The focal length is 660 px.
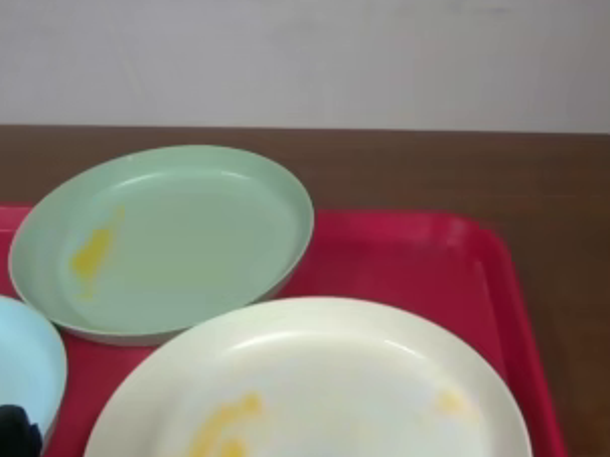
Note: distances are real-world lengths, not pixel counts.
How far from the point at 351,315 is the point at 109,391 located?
0.426ft

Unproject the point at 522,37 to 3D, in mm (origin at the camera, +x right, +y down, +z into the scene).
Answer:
(194, -171, 564)

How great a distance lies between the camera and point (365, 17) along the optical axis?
571 mm

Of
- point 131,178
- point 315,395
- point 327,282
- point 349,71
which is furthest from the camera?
point 349,71

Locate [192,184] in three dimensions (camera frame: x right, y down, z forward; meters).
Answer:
(-0.083, -0.033, 0.493)

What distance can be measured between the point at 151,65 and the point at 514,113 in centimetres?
34.4

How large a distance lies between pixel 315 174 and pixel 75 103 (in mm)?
262

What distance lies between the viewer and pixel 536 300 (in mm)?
390

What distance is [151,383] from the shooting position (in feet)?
1.048

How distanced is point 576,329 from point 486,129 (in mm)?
290

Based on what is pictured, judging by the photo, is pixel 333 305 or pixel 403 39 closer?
pixel 333 305

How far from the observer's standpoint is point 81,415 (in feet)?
1.082

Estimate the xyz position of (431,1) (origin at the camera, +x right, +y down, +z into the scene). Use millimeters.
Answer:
(111, -199, 556)

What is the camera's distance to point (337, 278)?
16.40 inches

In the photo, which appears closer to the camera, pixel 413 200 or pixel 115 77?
pixel 413 200

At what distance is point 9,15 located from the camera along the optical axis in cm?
60.5

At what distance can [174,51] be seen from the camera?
0.606 m

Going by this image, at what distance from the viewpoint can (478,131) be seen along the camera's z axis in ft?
2.012

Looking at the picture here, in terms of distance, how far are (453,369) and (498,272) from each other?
9.3 cm

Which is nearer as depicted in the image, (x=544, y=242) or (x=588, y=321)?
(x=588, y=321)

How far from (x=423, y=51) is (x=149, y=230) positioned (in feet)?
0.969

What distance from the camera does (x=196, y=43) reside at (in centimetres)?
60.0

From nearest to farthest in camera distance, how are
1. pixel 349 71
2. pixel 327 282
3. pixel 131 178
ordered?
1. pixel 327 282
2. pixel 131 178
3. pixel 349 71
